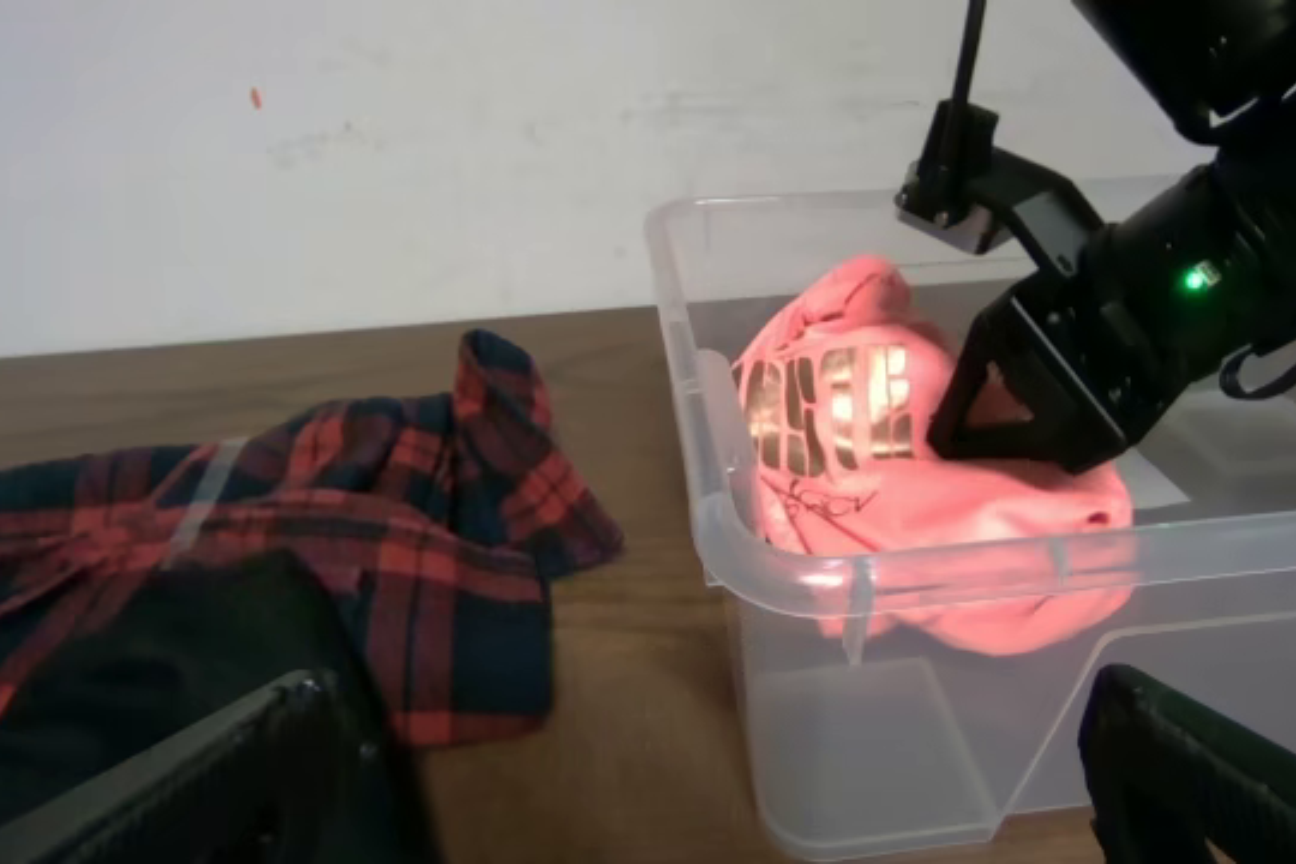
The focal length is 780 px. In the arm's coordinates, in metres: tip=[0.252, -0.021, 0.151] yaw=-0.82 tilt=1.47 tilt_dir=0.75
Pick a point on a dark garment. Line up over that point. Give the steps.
Dark garment: pixel (217, 632)
Going straight down, the gripper lands: below the picture
Offset right in the picture ≈ -0.155 m
Offset up in the picture ≈ 0.116 m
Picture right, in the arm's axes = (cos(yaw), sin(yaw)) = (cos(-0.82), sin(-0.82)) = (0.682, -0.731)
Picture up, in the arm's axes = (-sin(yaw), cos(yaw)) = (0.731, 0.682)
Move = offset right × picture right + offset up × picture up = -0.155 × (0.682, -0.731) + 0.116 × (0.731, 0.682) = (-0.021, 0.192) m
New position = tip + move = (0.252, -0.021) + (-0.021, 0.192) = (0.231, 0.171) m
Length of the move = √((-0.021)² + 0.192²) = 0.193 m
Lined up before the move (within 0.02 m)? 0.193 ≥ 0.02, so no
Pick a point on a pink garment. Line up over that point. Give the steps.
Pink garment: pixel (1016, 500)
Going straight down, the gripper lands: below the picture
Offset right in the picture ≈ 0.111 m
Offset up in the picture ≈ 0.155 m
Picture right, in the arm's axes = (cos(yaw), sin(yaw)) = (cos(-0.82), sin(-0.82)) = (0.682, -0.731)
Picture up, in the arm's axes = (-sin(yaw), cos(yaw)) = (0.731, 0.682)
Move = offset right × picture right + offset up × picture up = 0.111 × (0.682, -0.731) + 0.155 × (0.731, 0.682) = (0.189, 0.025) m
New position = tip + move = (0.252, -0.021) + (0.189, 0.025) = (0.441, 0.004) m
Length of the move = √(0.189² + 0.025²) = 0.191 m
Lined up before the move (within 0.02 m)? 0.191 ≥ 0.02, so no
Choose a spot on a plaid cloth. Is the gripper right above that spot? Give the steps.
Plaid cloth: pixel (418, 493)
Going straight down, the gripper lands: below the picture
Offset right in the picture ≈ -0.120 m
Offset up in the picture ≈ 0.209 m
Picture right, in the arm's axes = (cos(yaw), sin(yaw)) = (cos(-0.82), sin(-0.82)) = (0.682, -0.731)
Picture up, in the arm's axes = (-sin(yaw), cos(yaw)) = (0.731, 0.682)
Move = offset right × picture right + offset up × picture up = -0.120 × (0.682, -0.731) + 0.209 × (0.731, 0.682) = (0.071, 0.230) m
New position = tip + move = (0.252, -0.021) + (0.071, 0.230) = (0.323, 0.209) m
Length of the move = √(0.071² + 0.230²) = 0.241 m
Lined up (within 0.02 m)? 0.241 ≥ 0.02, so no
